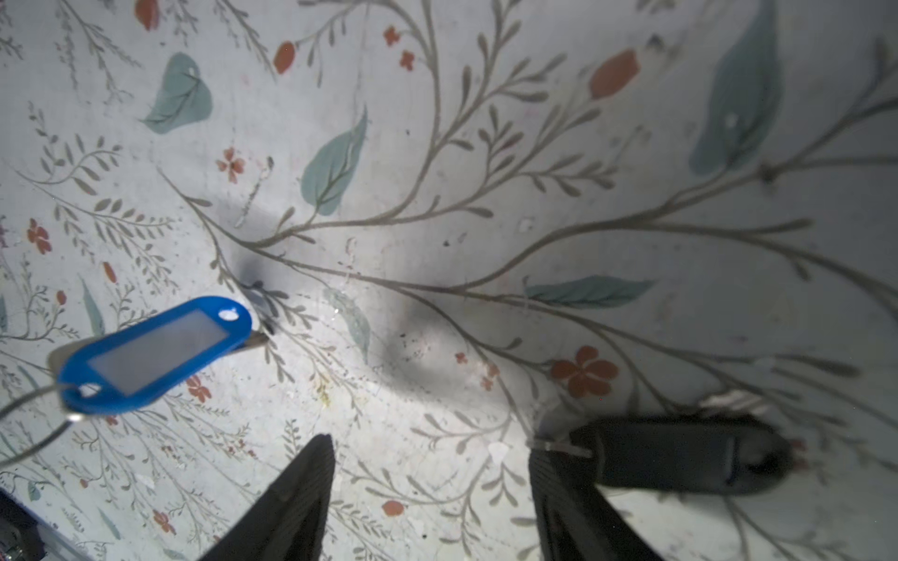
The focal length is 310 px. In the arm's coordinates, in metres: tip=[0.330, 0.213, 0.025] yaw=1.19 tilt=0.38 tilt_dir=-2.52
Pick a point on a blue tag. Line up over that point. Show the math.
Blue tag: pixel (148, 357)
Going straight down, the gripper lands at: (442, 421)
Gap right in the image ≈ -0.073 m
Gap up in the image ≈ 0.031 m
Image right, in the arm's axes = (cos(yaw), sin(yaw)) = (cos(1.19), sin(1.19)) = (0.372, 0.928)
Image up, in the arm's axes = (-sin(yaw), cos(yaw)) = (-0.928, 0.372)
Move = gap right × image right + gap up × image up = -0.073 × (0.372, 0.928) + 0.031 × (-0.928, 0.372) = (-0.056, -0.056) m
Target = tip + move = (0.330, 0.213) + (-0.056, -0.056) = (0.274, 0.157) m
Distance to move = √((-0.056)² + (-0.056)²) = 0.079 m
Lined up before moving (within 0.02 m)? 0.079 ≥ 0.02, so no
